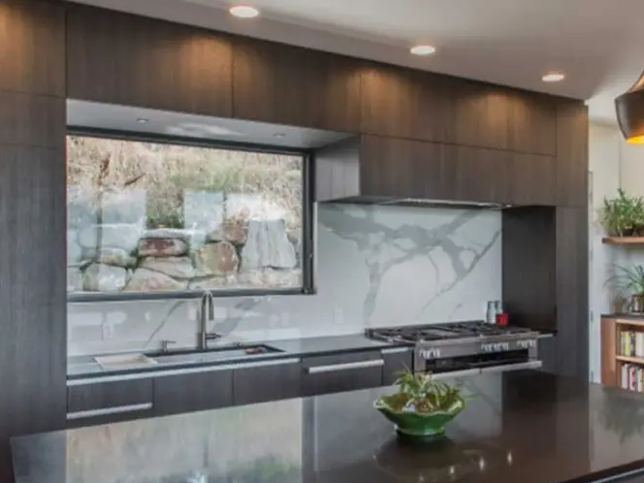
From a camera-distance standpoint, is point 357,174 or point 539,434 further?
point 357,174

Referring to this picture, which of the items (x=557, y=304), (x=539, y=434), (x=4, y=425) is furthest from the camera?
(x=557, y=304)

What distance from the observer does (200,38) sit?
11.2 feet

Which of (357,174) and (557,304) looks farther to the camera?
(557,304)

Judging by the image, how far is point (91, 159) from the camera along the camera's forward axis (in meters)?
3.71

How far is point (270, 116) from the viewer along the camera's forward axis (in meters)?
3.62

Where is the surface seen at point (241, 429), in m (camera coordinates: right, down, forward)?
(-0.26, 0.60, 1.99)

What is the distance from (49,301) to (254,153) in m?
1.70

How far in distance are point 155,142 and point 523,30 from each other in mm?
2224

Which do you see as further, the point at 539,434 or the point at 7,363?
the point at 7,363

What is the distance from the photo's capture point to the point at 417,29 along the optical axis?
11.5 ft

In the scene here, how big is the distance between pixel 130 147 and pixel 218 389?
154cm

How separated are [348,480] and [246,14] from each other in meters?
2.49

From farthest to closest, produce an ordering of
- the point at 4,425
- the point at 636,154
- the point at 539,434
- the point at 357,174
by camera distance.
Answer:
the point at 636,154 > the point at 357,174 > the point at 4,425 > the point at 539,434

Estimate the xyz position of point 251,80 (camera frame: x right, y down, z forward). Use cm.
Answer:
(-39, -90, 357)

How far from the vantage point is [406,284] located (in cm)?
484

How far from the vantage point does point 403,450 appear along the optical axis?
1.77 meters

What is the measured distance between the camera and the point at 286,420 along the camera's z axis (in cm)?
210

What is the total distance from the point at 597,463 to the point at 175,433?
48.4 inches

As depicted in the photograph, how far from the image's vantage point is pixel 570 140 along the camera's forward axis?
4.95 meters

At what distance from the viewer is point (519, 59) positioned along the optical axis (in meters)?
3.99

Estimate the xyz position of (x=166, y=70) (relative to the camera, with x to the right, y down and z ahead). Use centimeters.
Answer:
(-80, -88, 333)

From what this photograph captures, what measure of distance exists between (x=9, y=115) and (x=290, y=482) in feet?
7.62
